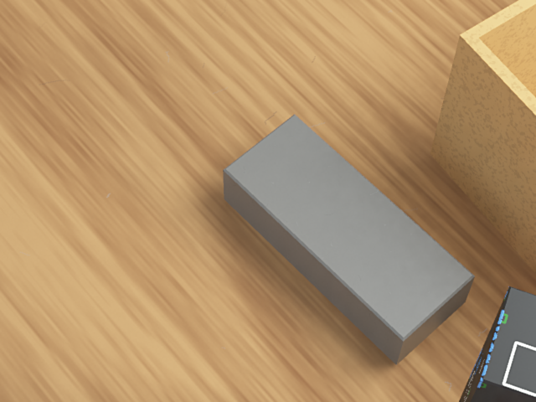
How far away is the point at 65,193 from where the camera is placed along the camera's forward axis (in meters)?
0.728

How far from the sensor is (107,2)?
0.798m

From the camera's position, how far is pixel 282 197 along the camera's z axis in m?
0.687

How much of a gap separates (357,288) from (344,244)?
2.7 cm

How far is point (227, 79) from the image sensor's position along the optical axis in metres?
0.770

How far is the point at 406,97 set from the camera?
76.5 centimetres

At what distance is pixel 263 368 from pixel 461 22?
272mm

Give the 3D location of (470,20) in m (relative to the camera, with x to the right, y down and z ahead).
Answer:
(0.131, -0.117, 0.795)

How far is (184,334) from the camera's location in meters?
0.686

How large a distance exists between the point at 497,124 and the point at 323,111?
137 mm

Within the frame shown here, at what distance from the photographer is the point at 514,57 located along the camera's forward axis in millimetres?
690

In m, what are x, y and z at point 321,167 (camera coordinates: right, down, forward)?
(0.030, -0.019, 0.697)

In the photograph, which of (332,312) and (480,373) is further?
(332,312)

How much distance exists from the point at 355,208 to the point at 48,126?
0.662ft

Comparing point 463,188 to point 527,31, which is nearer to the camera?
point 527,31

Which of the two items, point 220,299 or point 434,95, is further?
point 434,95

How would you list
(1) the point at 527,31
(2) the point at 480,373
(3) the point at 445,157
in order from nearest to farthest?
(2) the point at 480,373, (1) the point at 527,31, (3) the point at 445,157

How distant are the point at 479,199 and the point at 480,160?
0.035m

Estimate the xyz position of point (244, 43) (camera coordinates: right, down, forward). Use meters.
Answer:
(-0.015, -0.101, 0.784)

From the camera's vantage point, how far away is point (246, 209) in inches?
27.86

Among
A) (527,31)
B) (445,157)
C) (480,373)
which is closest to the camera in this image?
(480,373)

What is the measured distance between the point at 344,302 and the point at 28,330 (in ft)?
0.582

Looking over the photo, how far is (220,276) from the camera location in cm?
70.3
